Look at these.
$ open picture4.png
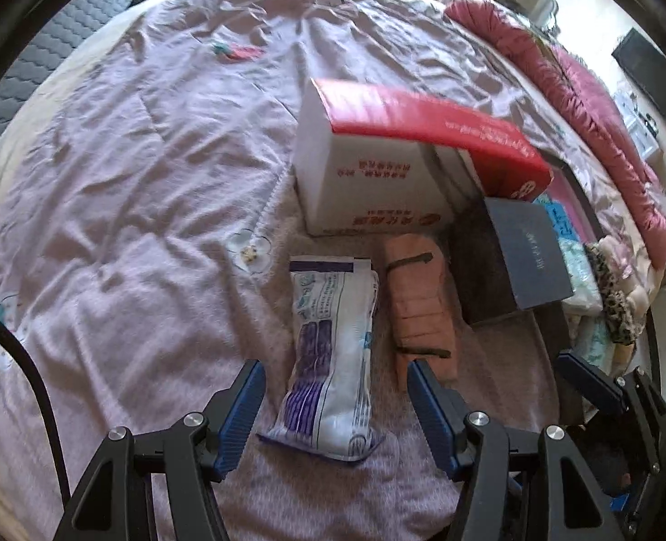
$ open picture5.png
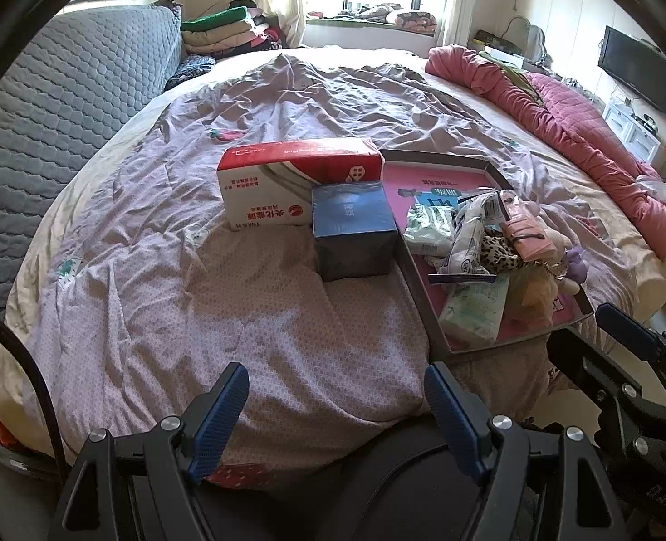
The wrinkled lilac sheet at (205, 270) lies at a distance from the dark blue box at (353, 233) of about 15.8 cm.
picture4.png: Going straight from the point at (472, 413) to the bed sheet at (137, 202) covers 22.1 cm.
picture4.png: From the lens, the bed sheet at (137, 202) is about 15.6 cm away.
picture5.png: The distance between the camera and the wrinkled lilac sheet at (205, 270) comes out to 27.3 cm.
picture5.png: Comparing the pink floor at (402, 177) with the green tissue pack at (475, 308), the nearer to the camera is the green tissue pack.
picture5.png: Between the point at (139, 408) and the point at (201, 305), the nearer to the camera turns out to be the point at (139, 408).
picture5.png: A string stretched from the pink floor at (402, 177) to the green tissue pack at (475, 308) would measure 23.8 cm.
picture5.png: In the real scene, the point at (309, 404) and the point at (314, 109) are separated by 57.7 cm, point to point.
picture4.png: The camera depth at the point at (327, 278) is 14.6 cm.
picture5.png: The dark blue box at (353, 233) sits 23.9 cm from the camera.
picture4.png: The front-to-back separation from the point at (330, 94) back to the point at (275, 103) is 9.7 cm.
